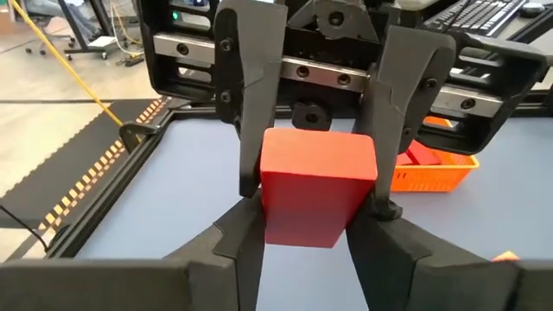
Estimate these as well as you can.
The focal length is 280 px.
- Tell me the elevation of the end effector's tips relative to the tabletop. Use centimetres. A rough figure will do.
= 21
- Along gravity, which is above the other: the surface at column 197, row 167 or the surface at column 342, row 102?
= surface at column 342, row 102
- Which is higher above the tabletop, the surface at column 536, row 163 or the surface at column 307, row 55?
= surface at column 307, row 55
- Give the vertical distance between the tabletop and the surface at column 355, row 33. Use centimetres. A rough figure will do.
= 25
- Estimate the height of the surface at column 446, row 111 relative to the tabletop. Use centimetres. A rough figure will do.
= 22
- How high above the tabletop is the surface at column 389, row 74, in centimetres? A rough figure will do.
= 24
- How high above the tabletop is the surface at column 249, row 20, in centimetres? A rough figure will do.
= 27
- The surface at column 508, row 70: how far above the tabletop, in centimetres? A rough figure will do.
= 24
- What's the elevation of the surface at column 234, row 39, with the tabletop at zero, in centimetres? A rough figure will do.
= 26
